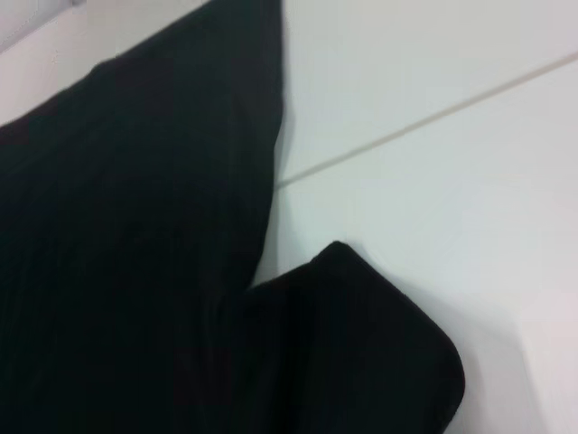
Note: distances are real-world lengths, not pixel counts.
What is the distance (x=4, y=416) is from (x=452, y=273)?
29.5 cm

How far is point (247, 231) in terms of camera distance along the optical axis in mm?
344

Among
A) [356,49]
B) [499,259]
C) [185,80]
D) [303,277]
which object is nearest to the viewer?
[499,259]

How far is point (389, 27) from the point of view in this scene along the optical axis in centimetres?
39.9

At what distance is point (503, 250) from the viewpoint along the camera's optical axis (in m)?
0.25

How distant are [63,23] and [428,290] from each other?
2.626 ft

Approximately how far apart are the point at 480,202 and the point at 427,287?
0.05 metres

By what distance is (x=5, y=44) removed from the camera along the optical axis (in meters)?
0.91

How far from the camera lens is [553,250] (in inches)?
9.36

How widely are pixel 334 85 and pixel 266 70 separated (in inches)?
2.96

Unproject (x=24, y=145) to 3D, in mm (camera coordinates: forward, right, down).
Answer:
(617, -301, -82)

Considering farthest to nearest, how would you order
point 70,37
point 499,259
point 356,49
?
point 70,37 → point 356,49 → point 499,259

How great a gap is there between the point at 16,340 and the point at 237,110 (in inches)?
9.17

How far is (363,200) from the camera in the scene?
0.31m

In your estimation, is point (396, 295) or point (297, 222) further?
point (297, 222)

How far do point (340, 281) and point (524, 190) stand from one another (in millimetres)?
99

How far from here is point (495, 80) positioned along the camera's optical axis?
313 mm

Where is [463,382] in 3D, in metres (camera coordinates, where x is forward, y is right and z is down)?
(0.228, 0.070, 0.068)

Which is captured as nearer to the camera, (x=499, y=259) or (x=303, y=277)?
(x=499, y=259)

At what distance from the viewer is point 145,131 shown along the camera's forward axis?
19.14 inches

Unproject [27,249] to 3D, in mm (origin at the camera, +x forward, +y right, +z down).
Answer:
(470, -227, 26)

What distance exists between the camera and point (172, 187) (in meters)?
0.41
